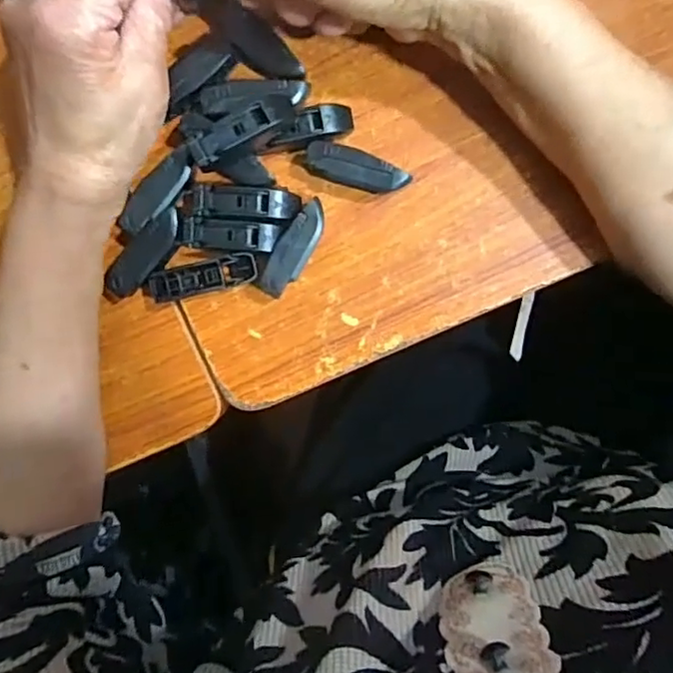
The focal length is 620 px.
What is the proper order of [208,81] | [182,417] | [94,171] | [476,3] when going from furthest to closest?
1. [182,417]
2. [208,81]
3. [94,171]
4. [476,3]

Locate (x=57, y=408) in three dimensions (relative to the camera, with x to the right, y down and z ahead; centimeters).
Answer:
(-13.6, 3.5, 30.2)

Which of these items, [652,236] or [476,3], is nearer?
[476,3]

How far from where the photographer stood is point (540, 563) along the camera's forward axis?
0.27 meters

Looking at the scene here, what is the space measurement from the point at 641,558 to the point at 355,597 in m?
0.12

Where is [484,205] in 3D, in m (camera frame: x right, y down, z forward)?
(0.079, -0.070, 0.328)

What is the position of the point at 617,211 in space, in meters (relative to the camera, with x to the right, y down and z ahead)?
(0.132, -0.059, 0.290)

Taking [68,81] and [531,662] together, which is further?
[68,81]

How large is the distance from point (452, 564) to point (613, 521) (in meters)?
0.07

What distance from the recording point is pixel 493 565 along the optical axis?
0.28 meters

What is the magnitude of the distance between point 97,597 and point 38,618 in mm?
40

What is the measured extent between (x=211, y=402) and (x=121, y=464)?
6.2 centimetres

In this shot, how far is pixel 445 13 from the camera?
25.7 centimetres

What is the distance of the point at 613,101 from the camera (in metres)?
0.26

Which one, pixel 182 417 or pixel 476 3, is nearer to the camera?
pixel 476 3

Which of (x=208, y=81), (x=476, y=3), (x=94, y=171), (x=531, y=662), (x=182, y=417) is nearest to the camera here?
(x=531, y=662)

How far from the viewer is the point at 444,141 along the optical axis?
324 mm

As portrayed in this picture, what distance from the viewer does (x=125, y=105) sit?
0.28 metres

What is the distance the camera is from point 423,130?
1.066 ft

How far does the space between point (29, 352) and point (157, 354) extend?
6.8cm

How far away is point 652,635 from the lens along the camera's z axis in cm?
21.5

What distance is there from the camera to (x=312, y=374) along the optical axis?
34.0 centimetres

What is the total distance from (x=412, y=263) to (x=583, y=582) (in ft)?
0.57
